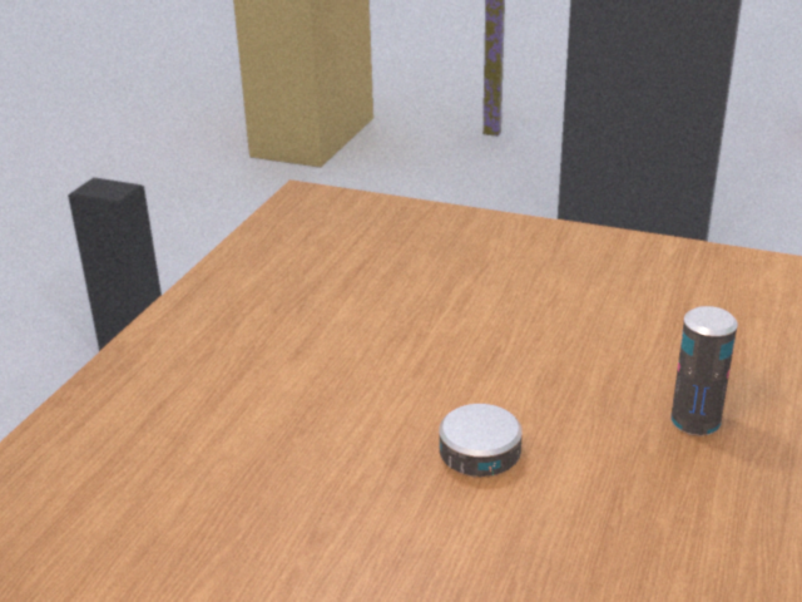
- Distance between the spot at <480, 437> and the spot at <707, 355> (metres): 0.243 meters
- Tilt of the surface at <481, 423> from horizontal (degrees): 0 degrees
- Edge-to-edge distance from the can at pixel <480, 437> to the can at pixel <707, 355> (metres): 0.170 meters
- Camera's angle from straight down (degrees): 59 degrees
